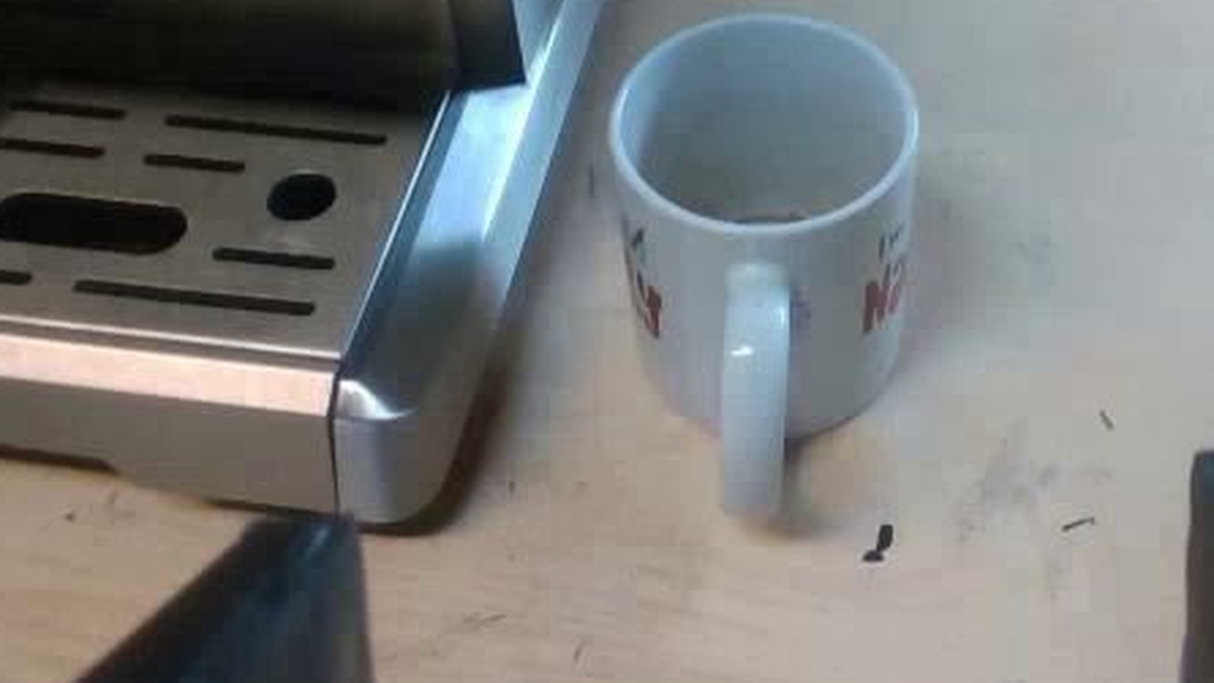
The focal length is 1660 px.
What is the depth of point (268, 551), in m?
0.11
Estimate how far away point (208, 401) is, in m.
0.43
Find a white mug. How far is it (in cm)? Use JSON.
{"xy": [763, 131], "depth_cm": 48.0}
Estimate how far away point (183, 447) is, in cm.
44.2
